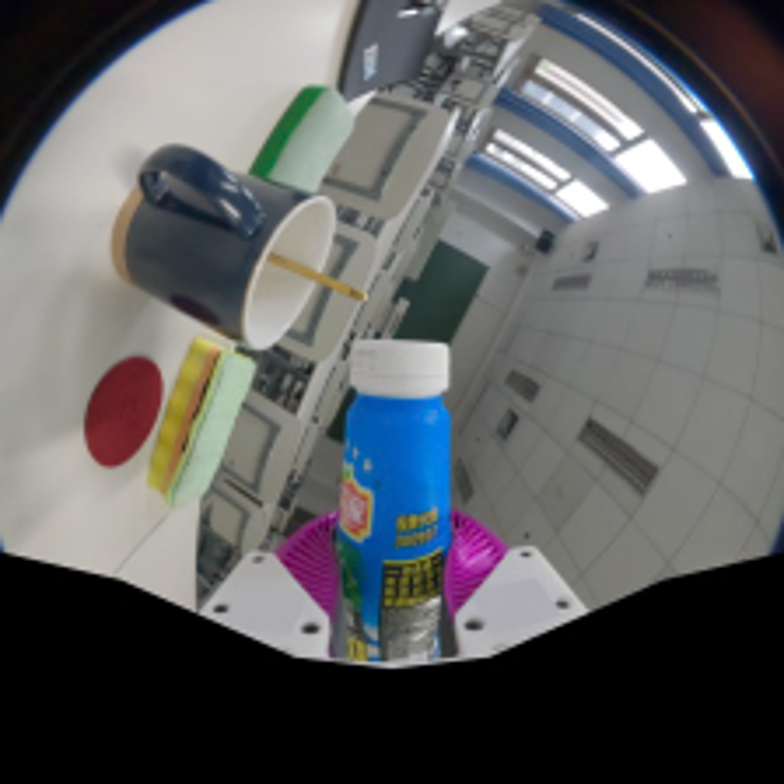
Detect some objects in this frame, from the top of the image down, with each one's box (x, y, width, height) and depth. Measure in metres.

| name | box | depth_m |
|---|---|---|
| colorful sponge | [147, 340, 109, 168] | 0.229 |
| green sponge | [164, 350, 92, 158] | 0.252 |

